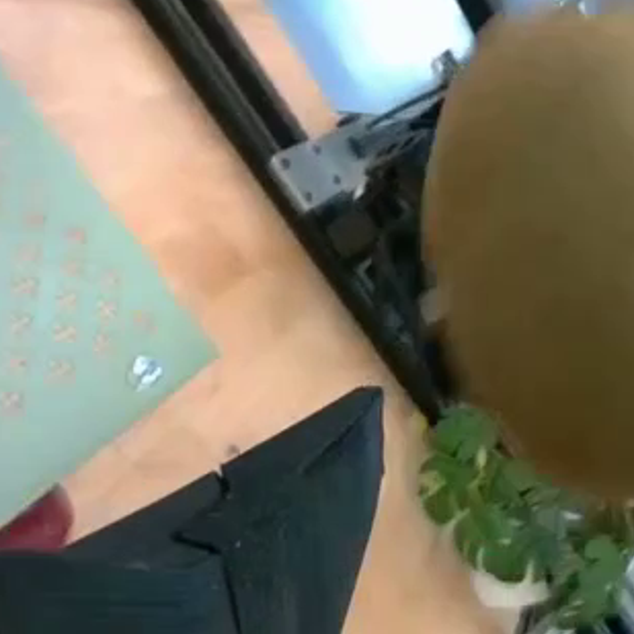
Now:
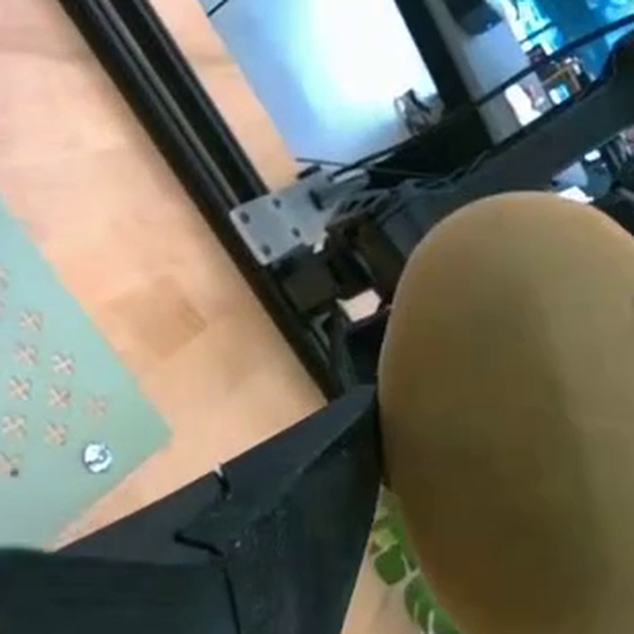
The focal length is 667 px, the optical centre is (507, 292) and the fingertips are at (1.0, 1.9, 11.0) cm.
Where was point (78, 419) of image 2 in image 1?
[128, 338]
